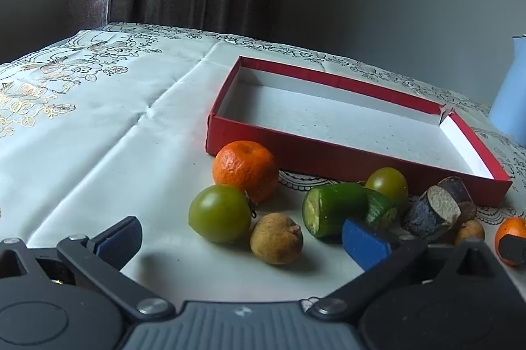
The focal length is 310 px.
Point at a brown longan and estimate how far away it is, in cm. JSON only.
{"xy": [277, 243], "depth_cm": 14.9}
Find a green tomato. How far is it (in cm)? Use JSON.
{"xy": [220, 212], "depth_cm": 15.7}
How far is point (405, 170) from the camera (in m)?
0.223
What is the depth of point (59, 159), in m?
0.202
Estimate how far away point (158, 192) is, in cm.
19.5
